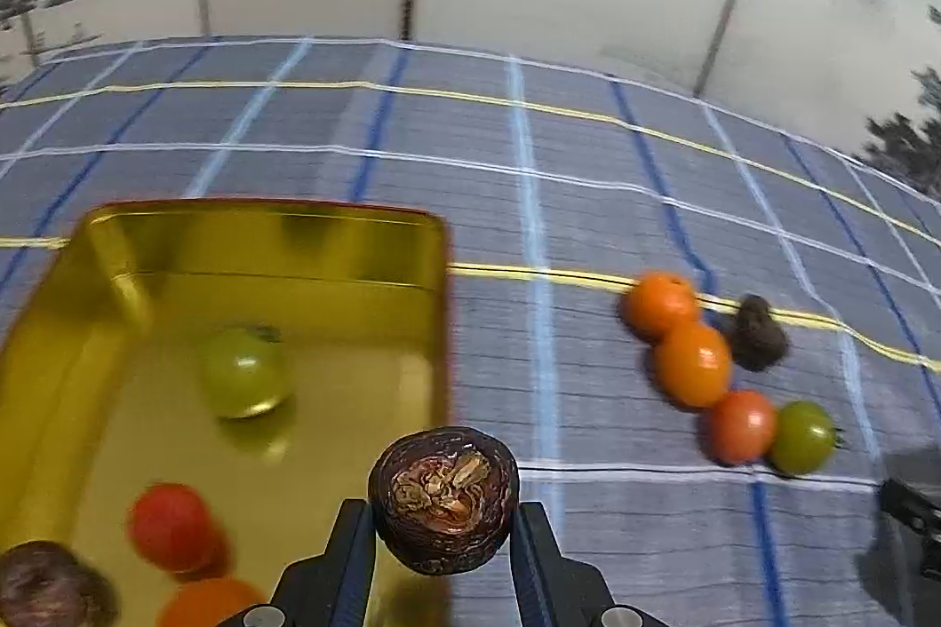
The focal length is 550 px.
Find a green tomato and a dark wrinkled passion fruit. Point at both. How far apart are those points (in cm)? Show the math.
Green tomato: at (244, 370), depth ≈ 19.4 cm
Dark wrinkled passion fruit: at (444, 497), depth ≈ 11.3 cm
Offset across the image ≈ 7.8 cm
Depth offset = 19.4 − 11.3 = 8.1 cm
Straight-line distance = √(offset across the image² + depth offset²) = √(7.8² + 8.1²) = 11.2 cm
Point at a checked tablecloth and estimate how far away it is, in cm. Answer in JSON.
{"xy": [616, 200], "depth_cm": 33.7}
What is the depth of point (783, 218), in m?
0.363
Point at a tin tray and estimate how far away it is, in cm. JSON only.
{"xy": [278, 253], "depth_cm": 24.6}
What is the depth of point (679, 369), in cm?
22.4
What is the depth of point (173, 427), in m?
0.208
